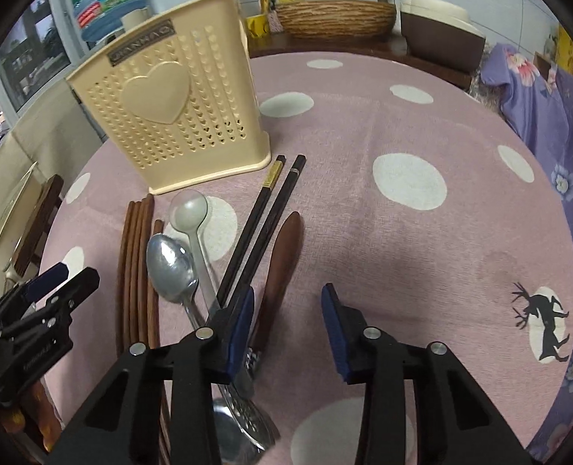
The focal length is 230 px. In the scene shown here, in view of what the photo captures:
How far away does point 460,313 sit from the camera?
110mm

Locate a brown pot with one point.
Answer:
[443,32]

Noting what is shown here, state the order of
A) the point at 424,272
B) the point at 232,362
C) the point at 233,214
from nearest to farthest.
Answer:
the point at 232,362 < the point at 424,272 < the point at 233,214

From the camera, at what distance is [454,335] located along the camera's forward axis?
0.342 feet

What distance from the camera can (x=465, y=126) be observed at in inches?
8.28

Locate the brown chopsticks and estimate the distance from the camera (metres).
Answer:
(137, 260), 0.165 metres

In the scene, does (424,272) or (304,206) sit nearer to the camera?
(424,272)

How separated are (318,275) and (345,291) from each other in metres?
0.020

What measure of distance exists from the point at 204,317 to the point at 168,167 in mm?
138

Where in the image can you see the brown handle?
(283,260)

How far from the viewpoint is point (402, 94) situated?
25.9cm

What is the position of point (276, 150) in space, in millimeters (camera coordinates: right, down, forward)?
(-9, -80, 214)

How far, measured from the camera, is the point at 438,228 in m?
0.145

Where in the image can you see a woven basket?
(335, 12)

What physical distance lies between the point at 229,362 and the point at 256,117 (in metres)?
0.168

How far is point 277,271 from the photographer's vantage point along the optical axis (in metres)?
0.143

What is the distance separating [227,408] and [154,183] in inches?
8.12

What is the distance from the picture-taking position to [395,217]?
156 mm

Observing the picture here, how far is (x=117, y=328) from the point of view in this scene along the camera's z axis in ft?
0.445

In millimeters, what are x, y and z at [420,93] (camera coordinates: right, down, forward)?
(207, -215, 262)
